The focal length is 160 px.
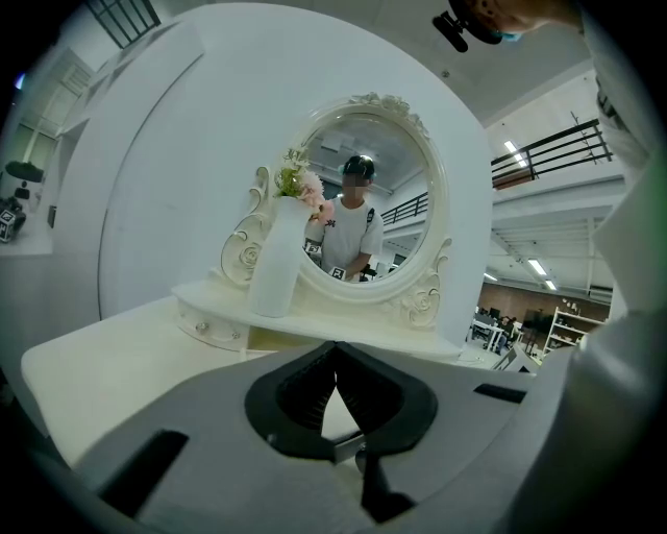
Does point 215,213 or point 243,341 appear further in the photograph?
point 215,213

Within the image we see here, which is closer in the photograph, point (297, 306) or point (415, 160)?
point (297, 306)

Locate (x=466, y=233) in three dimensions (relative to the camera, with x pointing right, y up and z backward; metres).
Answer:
(0.506, 0.119, -0.481)

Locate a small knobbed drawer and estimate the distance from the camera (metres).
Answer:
(203,325), 0.237 metres

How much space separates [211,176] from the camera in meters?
0.332

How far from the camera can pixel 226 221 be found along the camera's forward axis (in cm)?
35.0

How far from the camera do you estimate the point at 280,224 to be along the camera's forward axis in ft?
0.977

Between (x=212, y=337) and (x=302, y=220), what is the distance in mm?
297

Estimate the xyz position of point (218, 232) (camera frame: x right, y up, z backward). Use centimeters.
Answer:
(-29.3, 8.4, -34.9)

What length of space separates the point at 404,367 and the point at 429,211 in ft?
1.756

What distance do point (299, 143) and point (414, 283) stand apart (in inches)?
19.96

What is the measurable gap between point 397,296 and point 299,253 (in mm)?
297

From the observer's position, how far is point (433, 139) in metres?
0.420

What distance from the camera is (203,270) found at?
348 mm

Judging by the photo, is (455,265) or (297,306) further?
(455,265)

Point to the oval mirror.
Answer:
(366, 208)

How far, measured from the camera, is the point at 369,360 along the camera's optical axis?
77mm

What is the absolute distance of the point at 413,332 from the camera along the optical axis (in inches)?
16.79

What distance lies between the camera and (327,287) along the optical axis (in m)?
0.389
